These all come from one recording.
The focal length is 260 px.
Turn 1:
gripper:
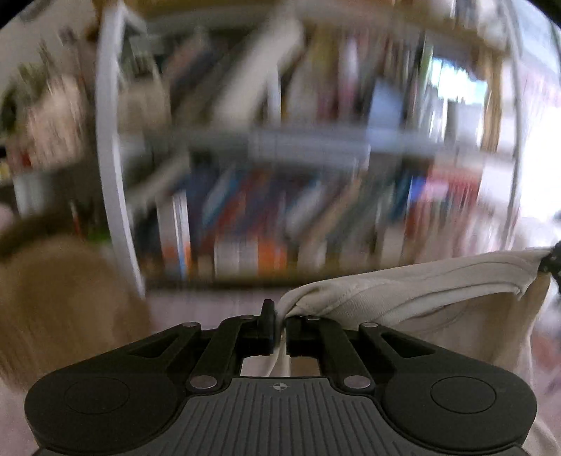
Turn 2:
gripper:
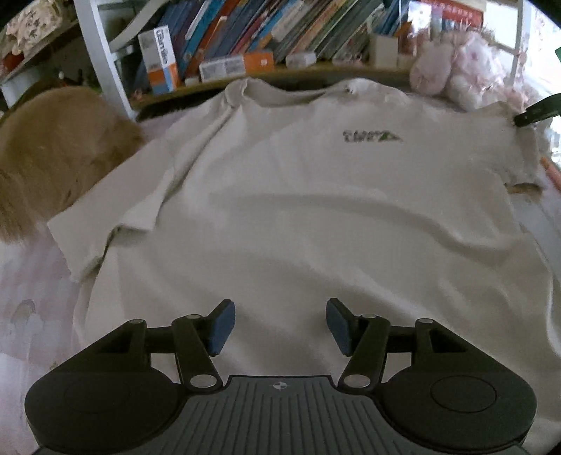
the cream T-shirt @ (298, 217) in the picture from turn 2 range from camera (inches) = 9
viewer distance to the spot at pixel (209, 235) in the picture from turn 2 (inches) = 8
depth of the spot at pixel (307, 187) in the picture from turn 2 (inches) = 10
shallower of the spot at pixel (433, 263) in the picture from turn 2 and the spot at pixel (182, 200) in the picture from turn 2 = spot at pixel (433, 263) in the picture from turn 2
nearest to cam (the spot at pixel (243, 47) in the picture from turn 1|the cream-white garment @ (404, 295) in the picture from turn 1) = cream-white garment @ (404, 295) in the picture from turn 1
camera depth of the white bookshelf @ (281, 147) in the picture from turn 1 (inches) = 17
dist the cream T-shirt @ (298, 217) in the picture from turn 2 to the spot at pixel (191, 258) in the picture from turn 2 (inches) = 4
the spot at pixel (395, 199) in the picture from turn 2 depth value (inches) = 9
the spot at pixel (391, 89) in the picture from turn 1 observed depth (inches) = 16
